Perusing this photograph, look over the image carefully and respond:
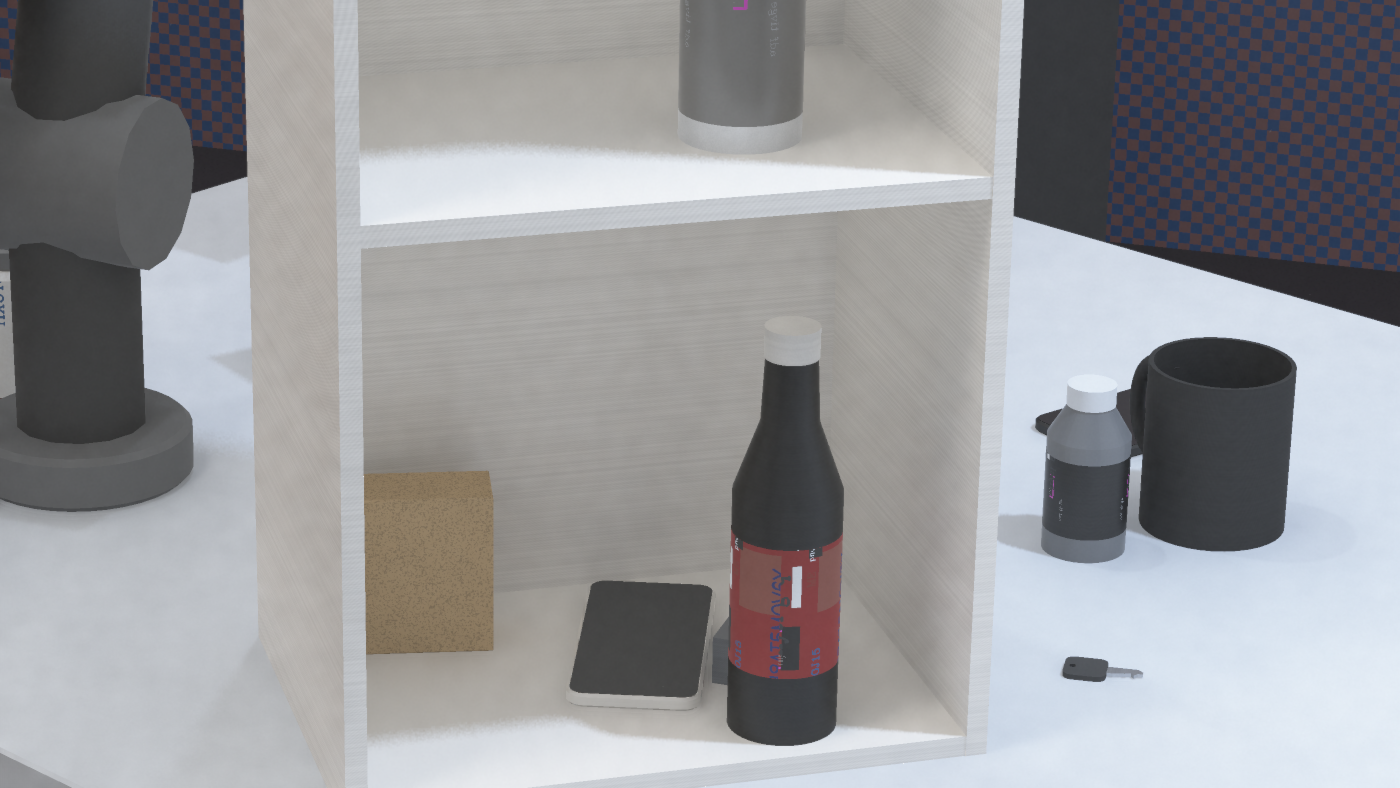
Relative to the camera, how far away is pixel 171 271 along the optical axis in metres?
2.879

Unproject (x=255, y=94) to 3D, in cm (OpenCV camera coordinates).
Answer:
(-23.9, -16.1, 216.0)

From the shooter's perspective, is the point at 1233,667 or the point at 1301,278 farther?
the point at 1301,278

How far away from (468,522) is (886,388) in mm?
247

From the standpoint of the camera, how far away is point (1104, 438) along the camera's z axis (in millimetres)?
2404

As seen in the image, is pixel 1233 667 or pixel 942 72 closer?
pixel 942 72

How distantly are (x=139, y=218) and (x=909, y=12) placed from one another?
53.2 cm

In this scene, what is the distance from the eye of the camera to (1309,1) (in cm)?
509.6

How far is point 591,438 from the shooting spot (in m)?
2.325

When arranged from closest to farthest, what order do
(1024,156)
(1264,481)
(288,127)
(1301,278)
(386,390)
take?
(288,127)
(386,390)
(1264,481)
(1024,156)
(1301,278)

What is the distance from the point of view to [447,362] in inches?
89.83

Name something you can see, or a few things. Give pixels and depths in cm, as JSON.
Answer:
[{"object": "key", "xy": [1094, 670], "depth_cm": 228.1}, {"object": "bottle", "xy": [786, 554], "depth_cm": 212.4}]

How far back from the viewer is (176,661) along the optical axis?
2.277 meters

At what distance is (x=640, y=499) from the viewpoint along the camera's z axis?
2348 mm

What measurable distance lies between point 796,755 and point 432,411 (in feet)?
1.005

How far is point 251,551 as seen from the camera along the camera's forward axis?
2.422 metres

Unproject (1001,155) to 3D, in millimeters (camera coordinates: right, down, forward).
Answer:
(155, -122, 2059)

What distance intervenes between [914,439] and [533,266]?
0.241 metres
